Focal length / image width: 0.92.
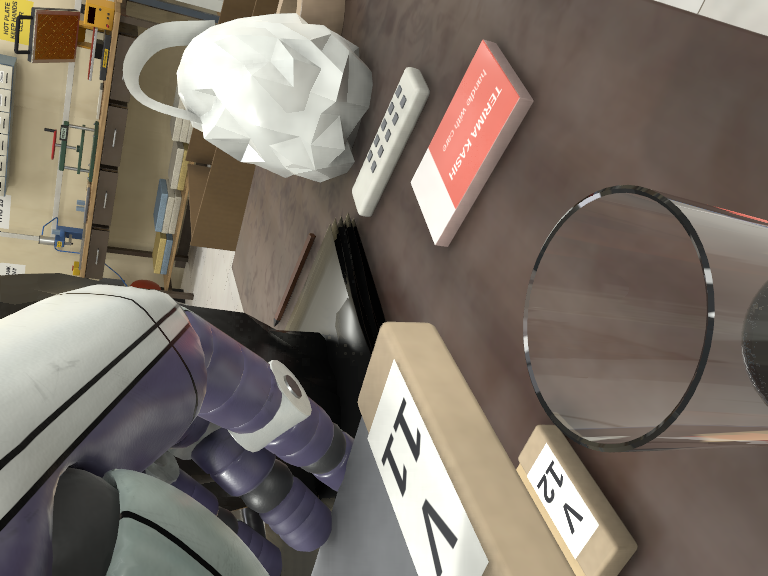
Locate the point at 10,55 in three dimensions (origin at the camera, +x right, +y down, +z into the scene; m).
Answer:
(-2.580, -1.606, 4.883)

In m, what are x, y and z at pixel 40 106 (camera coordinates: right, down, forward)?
(-2.492, -1.316, 5.126)

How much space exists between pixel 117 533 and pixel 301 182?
0.764 meters

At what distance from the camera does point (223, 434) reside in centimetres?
17.5

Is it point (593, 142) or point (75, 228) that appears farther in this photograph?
point (75, 228)

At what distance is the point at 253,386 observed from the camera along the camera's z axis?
14.9cm

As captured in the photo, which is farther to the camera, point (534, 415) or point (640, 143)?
point (534, 415)

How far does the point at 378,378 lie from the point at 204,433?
48mm

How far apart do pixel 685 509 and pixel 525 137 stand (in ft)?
0.745

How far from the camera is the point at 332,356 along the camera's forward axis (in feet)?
1.962

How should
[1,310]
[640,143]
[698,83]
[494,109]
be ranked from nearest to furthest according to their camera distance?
[698,83] → [640,143] → [494,109] → [1,310]

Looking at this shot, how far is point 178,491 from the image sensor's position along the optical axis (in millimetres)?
86

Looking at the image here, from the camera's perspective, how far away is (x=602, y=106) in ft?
1.190

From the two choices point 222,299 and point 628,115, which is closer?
point 628,115

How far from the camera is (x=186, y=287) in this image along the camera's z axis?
6.034m

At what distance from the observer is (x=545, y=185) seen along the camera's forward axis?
399 millimetres

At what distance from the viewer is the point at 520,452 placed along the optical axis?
0.394 metres

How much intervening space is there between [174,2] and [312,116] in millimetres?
4955

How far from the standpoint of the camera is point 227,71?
24.35 inches

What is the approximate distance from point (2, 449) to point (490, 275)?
38.6cm

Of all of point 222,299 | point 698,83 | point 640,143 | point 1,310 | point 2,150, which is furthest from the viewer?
point 2,150

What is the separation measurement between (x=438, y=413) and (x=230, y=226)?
3.775ft

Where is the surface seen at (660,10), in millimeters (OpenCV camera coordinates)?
(130, -131, 333)
